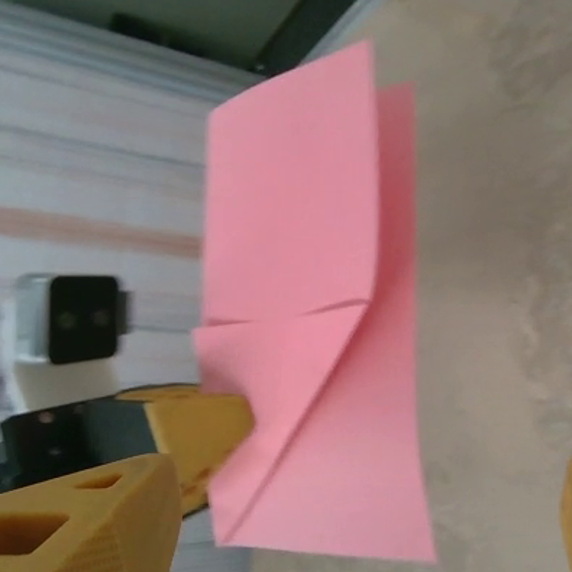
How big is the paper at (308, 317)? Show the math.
True size ≈ 19.4 cm
Edges: (297, 70), (319, 552)
Size in the image = √((319 - 297)² + (552 - 70)²) = 483 px
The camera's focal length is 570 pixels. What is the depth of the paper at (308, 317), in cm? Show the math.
Distance from the camera = focal length · true size / size in the image = 570 · 19.4 / 483 = 22.9 cm
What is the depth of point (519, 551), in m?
0.342
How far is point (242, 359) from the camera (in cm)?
23.9
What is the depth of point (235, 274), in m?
0.246
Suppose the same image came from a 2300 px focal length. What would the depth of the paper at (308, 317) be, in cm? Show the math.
Distance from the camera = focal length · true size / size in the image = 2300 · 19.4 / 483 = 92.4 cm
